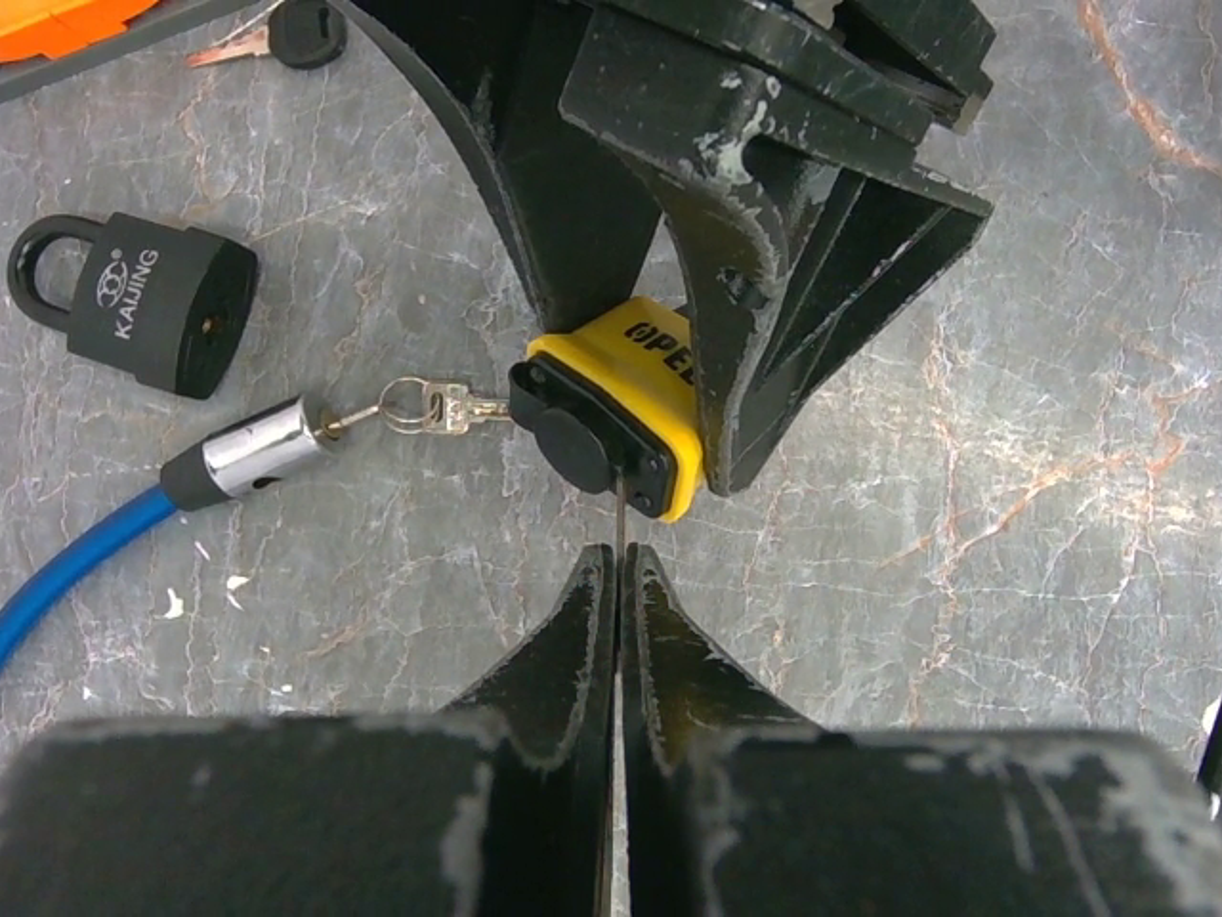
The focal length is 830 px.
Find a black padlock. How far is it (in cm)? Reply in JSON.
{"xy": [155, 316], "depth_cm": 27.5}
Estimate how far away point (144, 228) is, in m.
0.28
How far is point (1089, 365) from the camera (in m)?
0.28
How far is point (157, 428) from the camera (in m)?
0.30
